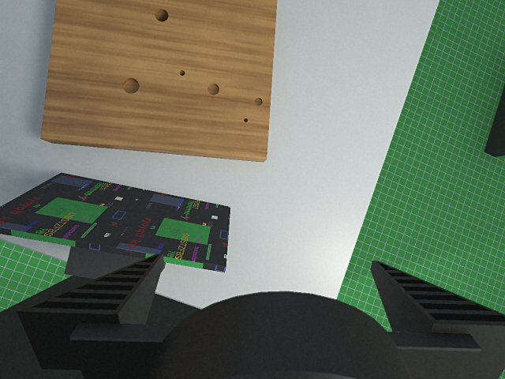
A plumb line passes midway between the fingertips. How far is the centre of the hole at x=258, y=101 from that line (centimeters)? 13.2 cm.
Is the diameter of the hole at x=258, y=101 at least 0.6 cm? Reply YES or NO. YES.
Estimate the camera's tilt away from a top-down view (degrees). 8 deg.
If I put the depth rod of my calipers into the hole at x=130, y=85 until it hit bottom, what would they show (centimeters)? 0.8 cm.
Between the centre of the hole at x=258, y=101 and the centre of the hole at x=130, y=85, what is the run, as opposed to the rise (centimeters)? 12.3 cm.
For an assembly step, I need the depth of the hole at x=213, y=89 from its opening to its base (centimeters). 0.5 cm.
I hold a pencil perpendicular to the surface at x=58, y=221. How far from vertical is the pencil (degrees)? 64 deg.
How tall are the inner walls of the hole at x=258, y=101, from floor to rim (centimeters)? 0.3 cm.
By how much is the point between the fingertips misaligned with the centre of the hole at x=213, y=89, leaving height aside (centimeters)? 14.3 cm.
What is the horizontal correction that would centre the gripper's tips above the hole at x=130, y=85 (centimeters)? 17.4 cm.
